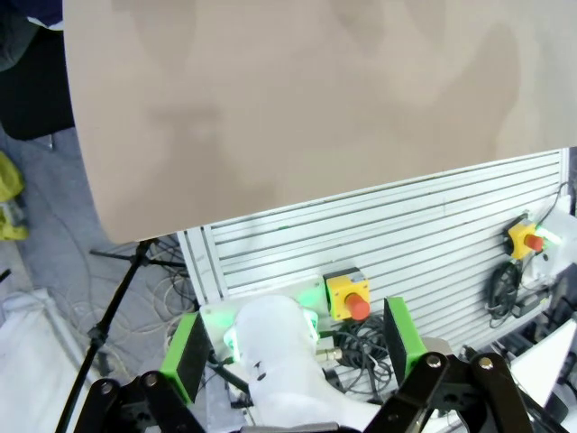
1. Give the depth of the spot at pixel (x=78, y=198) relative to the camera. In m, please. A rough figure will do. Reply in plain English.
The depth is 1.19 metres.
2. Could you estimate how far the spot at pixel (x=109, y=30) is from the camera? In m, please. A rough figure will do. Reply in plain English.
Close to 0.31 metres.
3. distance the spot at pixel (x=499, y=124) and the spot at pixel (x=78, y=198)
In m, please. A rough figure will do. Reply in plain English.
Around 1.45 metres.
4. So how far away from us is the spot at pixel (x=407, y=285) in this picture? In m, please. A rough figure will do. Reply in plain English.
Approximately 0.69 metres.
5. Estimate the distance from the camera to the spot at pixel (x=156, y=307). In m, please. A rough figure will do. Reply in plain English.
I'd estimate 1.41 metres.
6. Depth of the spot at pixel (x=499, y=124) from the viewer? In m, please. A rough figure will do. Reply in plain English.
0.47 metres.
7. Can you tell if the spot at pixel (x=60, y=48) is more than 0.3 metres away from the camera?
Yes
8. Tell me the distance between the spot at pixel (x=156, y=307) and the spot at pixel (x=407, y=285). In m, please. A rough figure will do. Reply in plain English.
About 1.17 metres.
